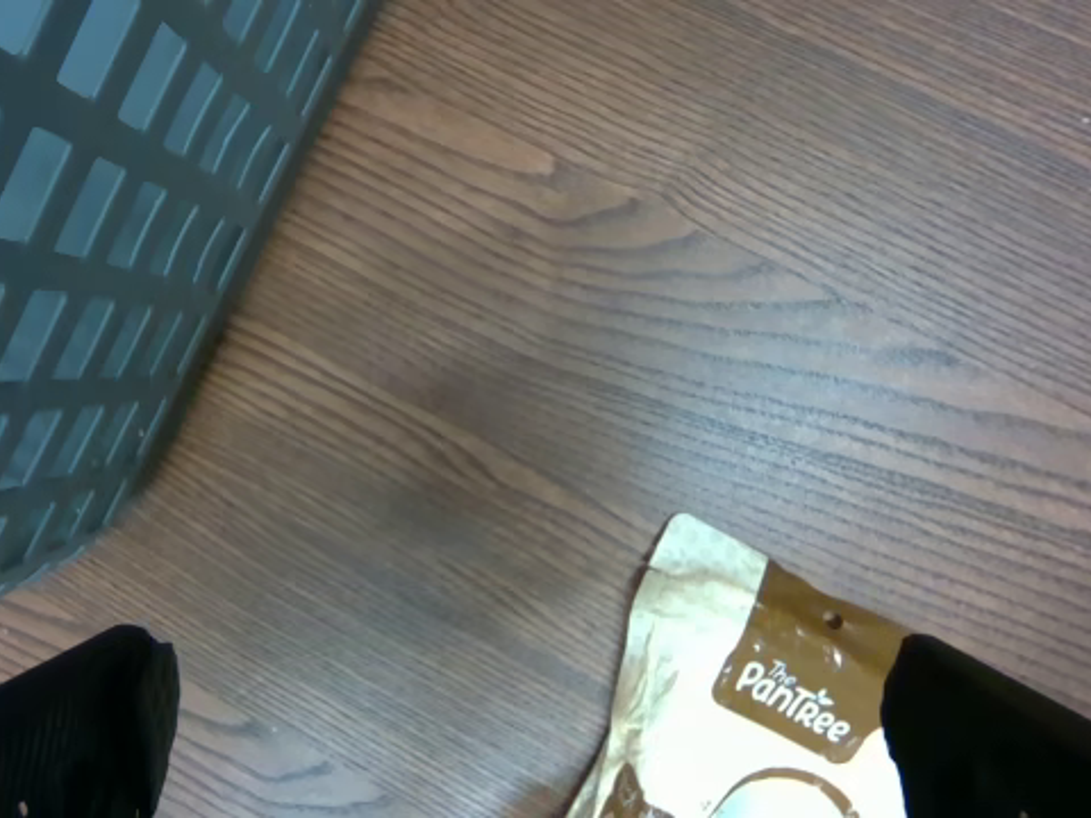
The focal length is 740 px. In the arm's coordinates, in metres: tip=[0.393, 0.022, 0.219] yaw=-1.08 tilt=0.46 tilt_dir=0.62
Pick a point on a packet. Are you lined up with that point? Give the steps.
Packet: pixel (758, 660)
Going straight down, the gripper lands at: (549, 490)
Gap right in the image: about 0.087 m
Gap up in the image: about -0.068 m
Image right, in the arm's axes = (cos(yaw), sin(yaw)) = (cos(-1.08), sin(-1.08)) = (0.471, -0.882)
Image up, in the arm's axes = (-sin(yaw), cos(yaw)) = (0.882, 0.471)
Move = gap right * image right + gap up * image up = 0.087 * (0.471, -0.882) + (-0.068) * (0.882, 0.471) = (-0.019, -0.109) m
New position = tip + move = (0.393, 0.022) + (-0.019, -0.109) = (0.374, -0.087) m
Distance to move = sqrt((-0.019)^2 + (-0.109)^2) = 0.111 m
Lined up (within 0.02 m)? 0.111 >= 0.02, so no
